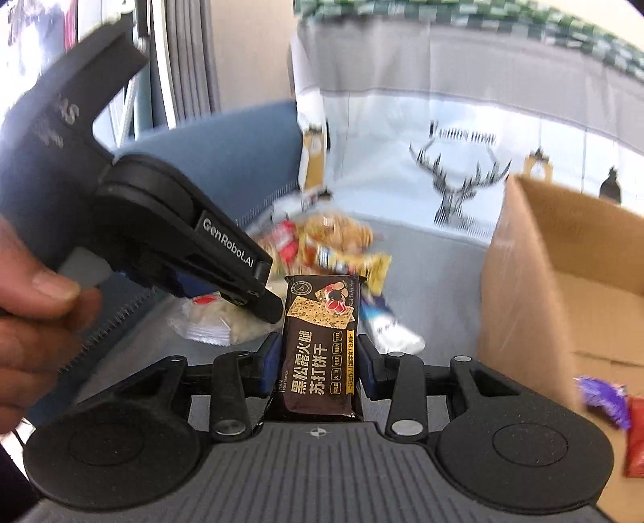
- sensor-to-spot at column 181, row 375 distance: 8 cm.
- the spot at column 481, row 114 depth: 44 cm.
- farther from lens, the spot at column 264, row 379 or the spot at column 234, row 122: The spot at column 234, row 122.
